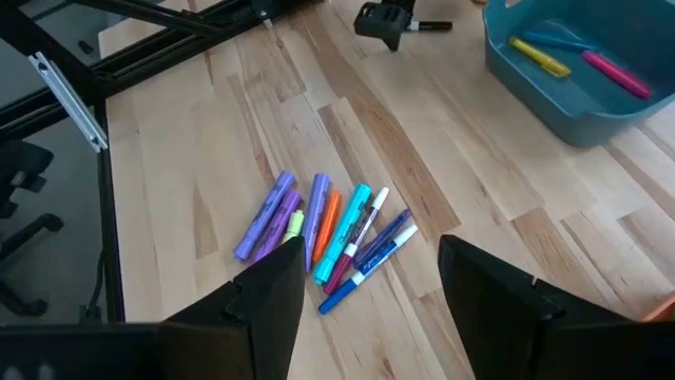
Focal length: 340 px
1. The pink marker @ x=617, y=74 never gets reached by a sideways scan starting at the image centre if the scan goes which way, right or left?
left
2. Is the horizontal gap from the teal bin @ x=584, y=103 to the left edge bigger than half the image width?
yes
